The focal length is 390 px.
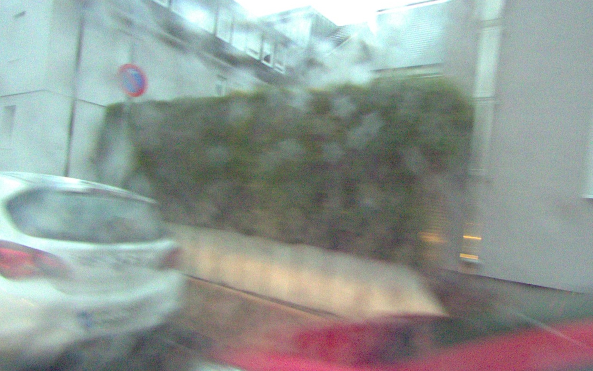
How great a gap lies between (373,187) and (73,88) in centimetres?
1070

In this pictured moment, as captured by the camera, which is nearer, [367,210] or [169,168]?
[367,210]

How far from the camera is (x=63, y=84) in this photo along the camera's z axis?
1156cm

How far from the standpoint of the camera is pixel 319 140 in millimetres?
4810

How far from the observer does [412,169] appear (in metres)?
4.15

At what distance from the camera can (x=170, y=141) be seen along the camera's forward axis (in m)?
6.53

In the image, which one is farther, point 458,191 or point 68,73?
point 68,73

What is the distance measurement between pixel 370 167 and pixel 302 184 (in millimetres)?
966

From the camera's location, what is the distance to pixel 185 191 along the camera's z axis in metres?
6.30

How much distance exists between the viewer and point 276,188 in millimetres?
5188

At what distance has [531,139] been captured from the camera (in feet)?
15.1

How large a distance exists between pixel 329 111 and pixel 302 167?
2.49 feet

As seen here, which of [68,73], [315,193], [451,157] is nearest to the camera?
[451,157]

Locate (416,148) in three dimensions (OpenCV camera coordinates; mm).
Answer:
(1295, -376, 4135)

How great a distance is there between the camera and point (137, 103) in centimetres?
753

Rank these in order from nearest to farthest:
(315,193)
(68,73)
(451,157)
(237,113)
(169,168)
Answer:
(451,157) → (315,193) → (237,113) → (169,168) → (68,73)

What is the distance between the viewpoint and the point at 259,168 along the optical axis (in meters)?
5.36

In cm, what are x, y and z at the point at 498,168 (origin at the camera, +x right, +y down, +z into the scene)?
(254, -20, 477)

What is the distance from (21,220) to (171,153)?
12.1 feet

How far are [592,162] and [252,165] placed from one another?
13.5 feet

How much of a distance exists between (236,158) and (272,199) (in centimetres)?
85

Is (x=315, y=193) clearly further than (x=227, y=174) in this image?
No

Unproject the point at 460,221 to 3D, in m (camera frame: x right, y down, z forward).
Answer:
(2.15, 0.45, 4.97)
